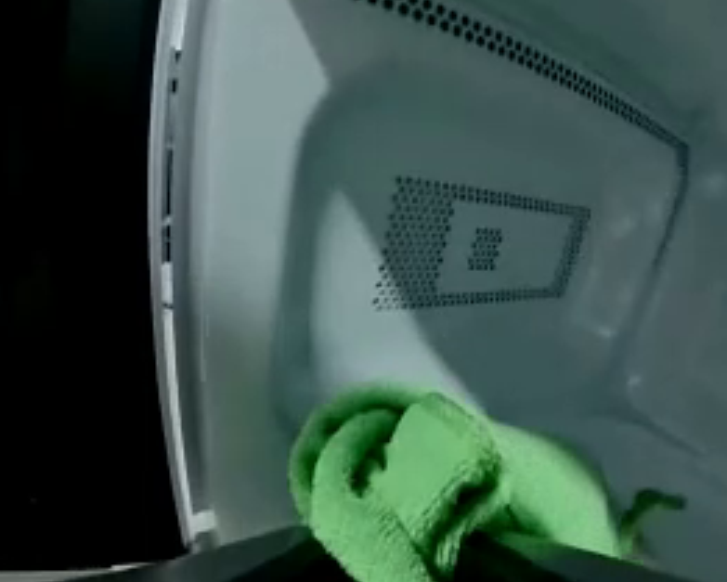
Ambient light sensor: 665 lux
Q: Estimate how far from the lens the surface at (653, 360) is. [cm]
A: 23.7 centimetres
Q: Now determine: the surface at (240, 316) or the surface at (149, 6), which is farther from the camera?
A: the surface at (240, 316)
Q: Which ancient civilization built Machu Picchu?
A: Machu Picchu was built by the Inca civilization in the 15th century.
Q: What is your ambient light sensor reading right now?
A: 665 lux
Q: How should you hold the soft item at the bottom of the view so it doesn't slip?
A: Grip a thick, bunched part of the cloth firmly so that it stays between the fingers.
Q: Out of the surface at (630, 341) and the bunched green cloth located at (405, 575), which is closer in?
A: the bunched green cloth located at (405, 575)
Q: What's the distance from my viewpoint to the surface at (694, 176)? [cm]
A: 20.1 centimetres
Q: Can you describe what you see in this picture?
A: A bunched green cloth is in front of a pale, smooth-walled cavity with patterns of small dark holes, which looks like the inside of a microwave.
